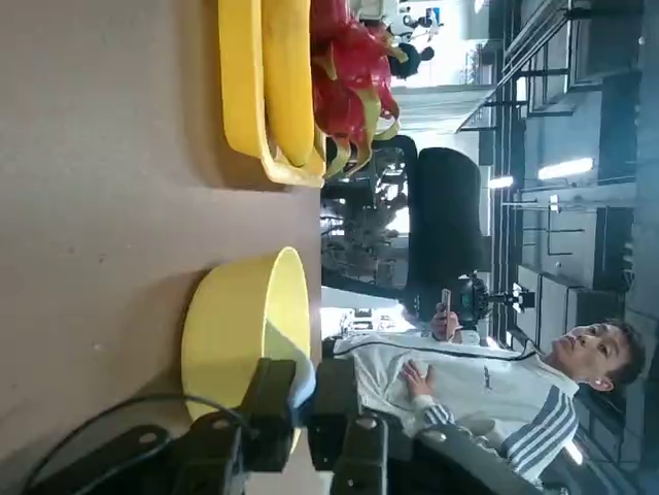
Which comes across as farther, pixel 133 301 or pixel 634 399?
pixel 634 399

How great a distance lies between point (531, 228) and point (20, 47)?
22.194 ft

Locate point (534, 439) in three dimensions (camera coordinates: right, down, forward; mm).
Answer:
(506, 471, 989)

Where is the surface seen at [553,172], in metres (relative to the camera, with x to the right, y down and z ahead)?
(2.551, -0.912, 4.571)

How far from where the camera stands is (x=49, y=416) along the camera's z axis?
4.78 inches

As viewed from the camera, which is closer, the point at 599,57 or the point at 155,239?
the point at 155,239

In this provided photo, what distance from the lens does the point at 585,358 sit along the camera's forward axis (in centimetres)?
113.5

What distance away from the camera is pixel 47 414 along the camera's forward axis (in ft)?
0.395

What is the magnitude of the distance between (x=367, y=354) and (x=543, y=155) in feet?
18.683

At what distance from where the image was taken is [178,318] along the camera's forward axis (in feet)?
0.654

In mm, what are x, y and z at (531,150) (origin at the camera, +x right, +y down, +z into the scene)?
(2992, -1527, 5948)

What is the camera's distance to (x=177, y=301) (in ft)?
0.651

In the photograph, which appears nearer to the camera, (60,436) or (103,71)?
(60,436)

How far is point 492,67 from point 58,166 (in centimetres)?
664.6

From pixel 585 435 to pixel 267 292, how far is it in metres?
5.898

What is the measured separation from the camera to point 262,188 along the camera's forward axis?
0.338 m

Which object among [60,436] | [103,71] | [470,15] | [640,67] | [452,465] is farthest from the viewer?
[470,15]

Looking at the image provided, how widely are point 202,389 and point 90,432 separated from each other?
0.182 feet

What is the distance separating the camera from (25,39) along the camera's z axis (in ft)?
0.375

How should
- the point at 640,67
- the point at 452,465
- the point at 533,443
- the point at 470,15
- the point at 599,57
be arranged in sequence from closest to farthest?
the point at 452,465, the point at 533,443, the point at 640,67, the point at 599,57, the point at 470,15

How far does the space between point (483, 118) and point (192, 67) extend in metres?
6.744

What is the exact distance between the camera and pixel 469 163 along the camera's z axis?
1.167m

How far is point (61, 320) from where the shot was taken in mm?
126
